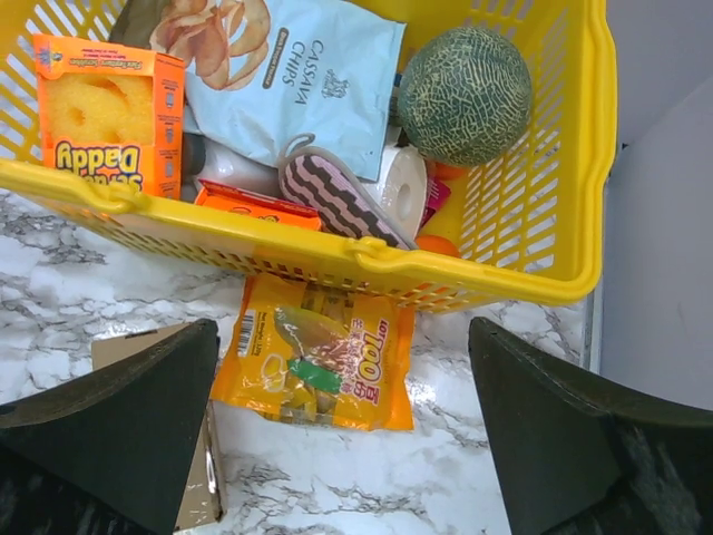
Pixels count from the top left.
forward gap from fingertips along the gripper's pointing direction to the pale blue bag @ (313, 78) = 12.5 in
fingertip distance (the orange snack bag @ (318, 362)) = 10.5 in
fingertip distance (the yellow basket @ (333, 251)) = 4.9 in
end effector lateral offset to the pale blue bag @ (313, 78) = left: 1.3 in
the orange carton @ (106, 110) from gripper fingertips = 12.1 in
